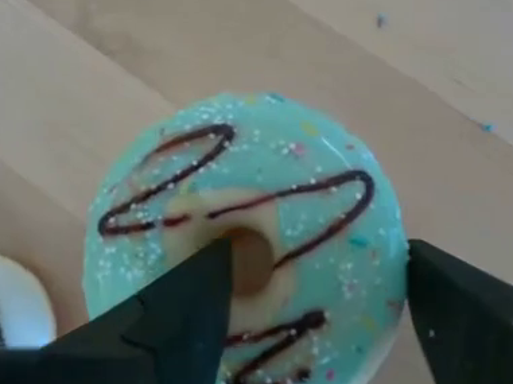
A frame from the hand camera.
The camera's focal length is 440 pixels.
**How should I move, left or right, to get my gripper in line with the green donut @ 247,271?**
left

